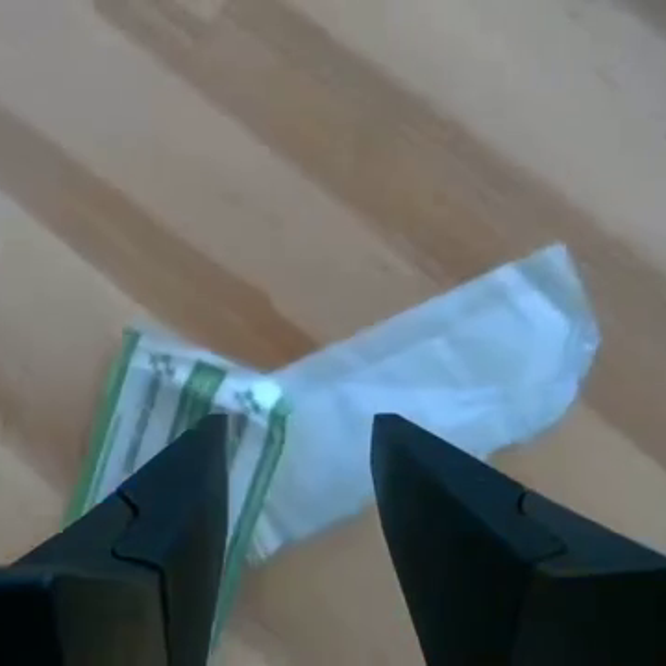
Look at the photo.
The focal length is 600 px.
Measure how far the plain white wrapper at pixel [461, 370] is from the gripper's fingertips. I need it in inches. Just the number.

1.6

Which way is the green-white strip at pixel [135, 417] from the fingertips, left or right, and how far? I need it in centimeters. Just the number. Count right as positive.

-3.6

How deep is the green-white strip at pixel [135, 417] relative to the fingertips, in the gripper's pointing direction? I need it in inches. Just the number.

0.8

